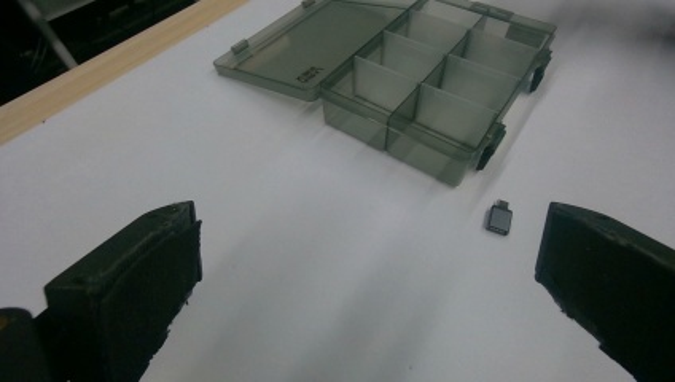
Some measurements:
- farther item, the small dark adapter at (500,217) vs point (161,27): Point (161,27)
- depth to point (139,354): 6.3 cm
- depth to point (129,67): 39.7 cm
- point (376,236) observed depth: 24.4 cm
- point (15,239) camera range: 25.2 cm
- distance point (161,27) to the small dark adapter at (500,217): 45.2 cm
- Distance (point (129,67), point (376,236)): 35.5 cm
